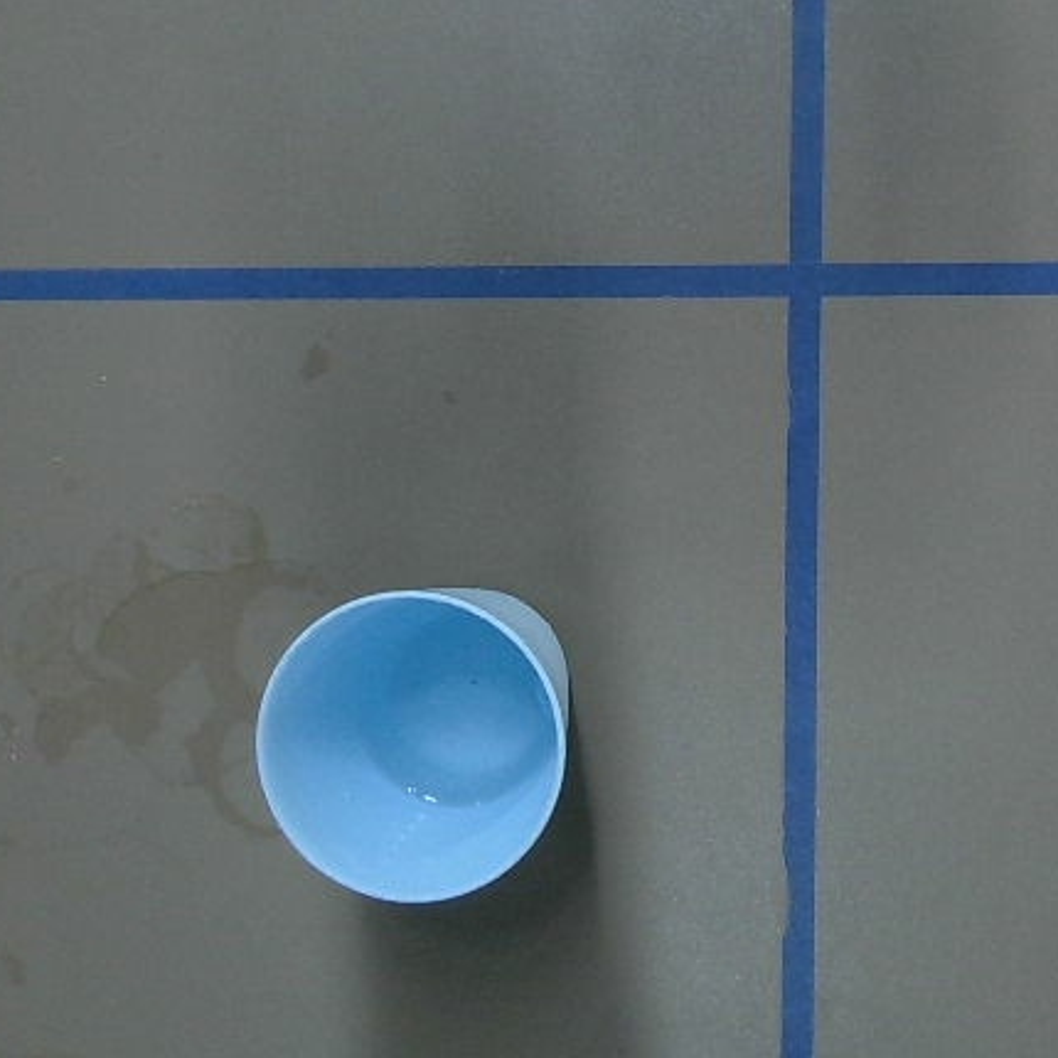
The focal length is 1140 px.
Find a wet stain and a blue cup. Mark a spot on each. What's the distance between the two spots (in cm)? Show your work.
Wet stain: pixel (126, 650), depth ≈ 37.1 cm
Blue cup: pixel (409, 736), depth ≈ 35.3 cm
Difference across the image ≈ 9.9 cm
Depth difference = 37.1 − 35.3 = 1.8 cm
Straight-line distance = √(difference across the image² + depth difference²) = √(9.9² + 1.8²) = 10.1 cm
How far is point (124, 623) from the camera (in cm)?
37.1
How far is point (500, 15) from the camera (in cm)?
35.8
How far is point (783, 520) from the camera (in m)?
0.35
